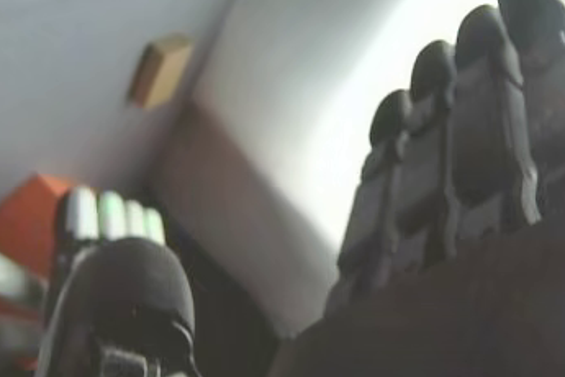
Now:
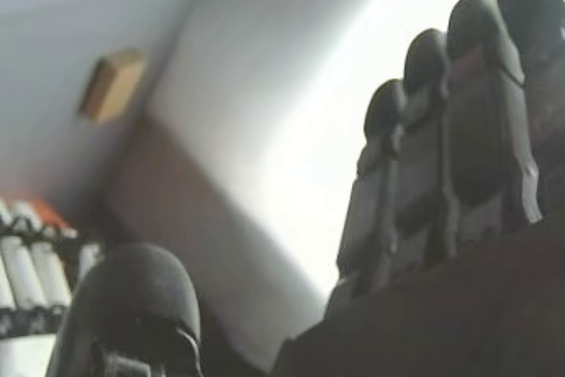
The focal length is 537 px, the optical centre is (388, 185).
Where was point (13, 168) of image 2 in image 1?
[65, 154]
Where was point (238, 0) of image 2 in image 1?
out of view
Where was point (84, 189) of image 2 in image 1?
[131, 176]
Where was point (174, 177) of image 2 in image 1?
[219, 165]
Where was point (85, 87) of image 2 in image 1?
[134, 73]
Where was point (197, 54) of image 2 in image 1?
[242, 39]
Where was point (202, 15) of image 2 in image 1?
out of view
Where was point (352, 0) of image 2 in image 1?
out of view
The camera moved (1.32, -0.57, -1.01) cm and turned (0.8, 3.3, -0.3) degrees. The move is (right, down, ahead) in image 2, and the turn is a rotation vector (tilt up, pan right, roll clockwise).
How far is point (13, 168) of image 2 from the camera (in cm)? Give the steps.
In image 1: (65, 154)
Lens distortion: small
With the camera's turn undone = (65, 154) rotated by (-0.8, -3.3, 0.3) degrees = (22, 159)
Parallax in x = 22 − 13 = 9 px, too small to triangulate
Depth ≈ 38.7 cm
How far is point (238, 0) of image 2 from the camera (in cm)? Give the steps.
In image 1: out of view, so can't triangulate
Depth ≈ 40.8 cm
